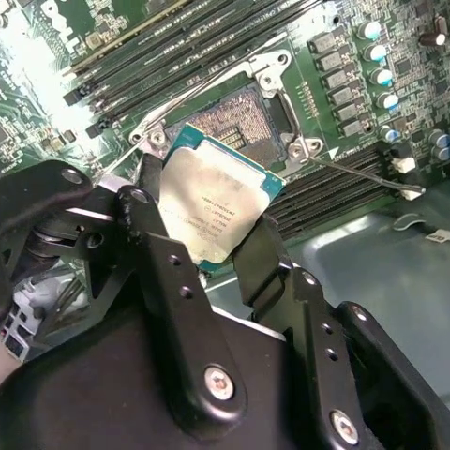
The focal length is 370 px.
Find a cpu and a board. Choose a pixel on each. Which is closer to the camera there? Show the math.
Cpu: at (217, 202), depth ≈ 14.4 cm
Board: at (3, 84), depth ≈ 21.4 cm
Compare the depths: 14.4 < 21.4
Answer: cpu
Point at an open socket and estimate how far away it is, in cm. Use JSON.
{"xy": [242, 117], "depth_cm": 21.9}
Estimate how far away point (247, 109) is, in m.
0.22
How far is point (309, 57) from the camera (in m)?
0.21
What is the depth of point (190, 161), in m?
0.14
